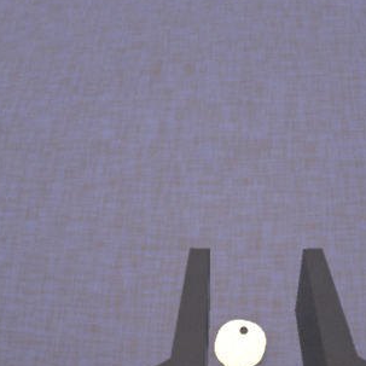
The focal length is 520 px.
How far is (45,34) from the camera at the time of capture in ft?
1.043

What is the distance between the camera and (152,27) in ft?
0.989

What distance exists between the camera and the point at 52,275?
0.763ft

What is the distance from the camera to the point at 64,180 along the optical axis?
0.846 feet

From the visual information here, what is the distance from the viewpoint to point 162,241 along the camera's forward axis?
0.759 feet

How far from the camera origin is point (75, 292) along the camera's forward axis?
0.226m
